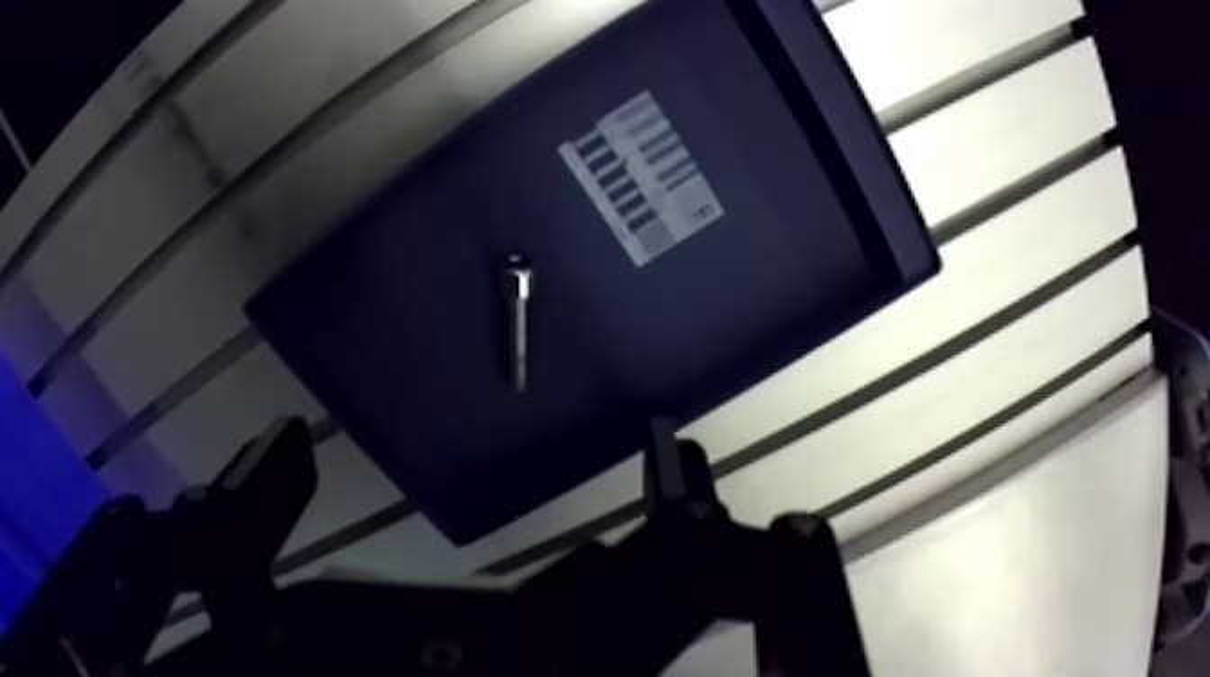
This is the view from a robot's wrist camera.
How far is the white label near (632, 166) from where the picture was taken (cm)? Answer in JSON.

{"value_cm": 22.3}

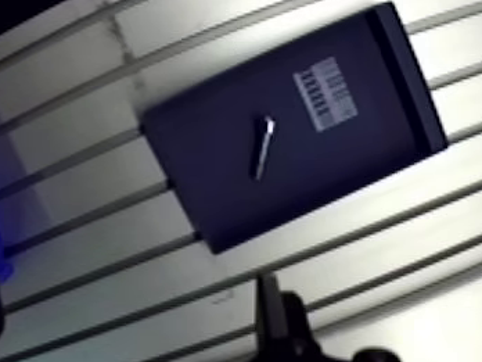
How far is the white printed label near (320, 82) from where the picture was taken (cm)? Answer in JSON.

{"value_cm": 40.1}

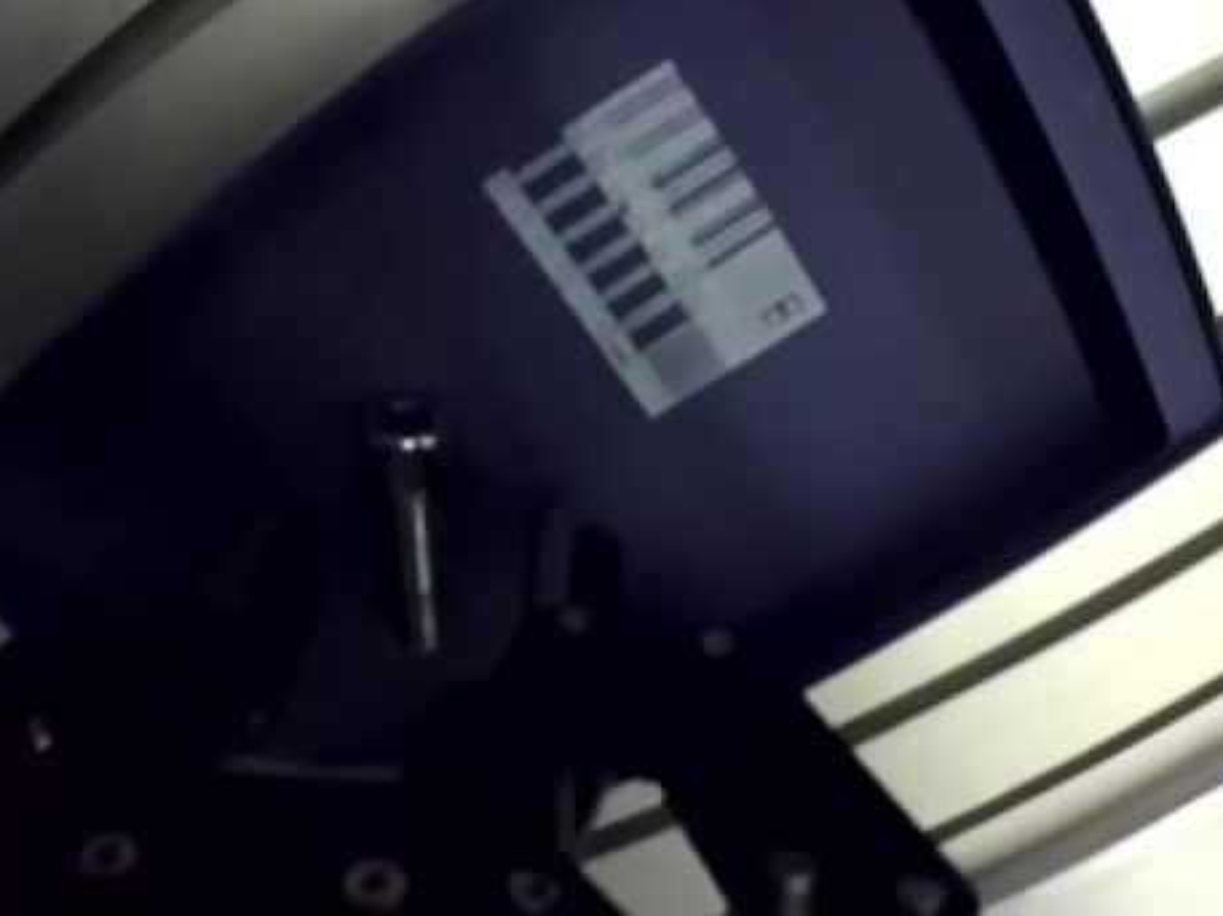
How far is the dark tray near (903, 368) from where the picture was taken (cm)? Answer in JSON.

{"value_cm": 17.6}

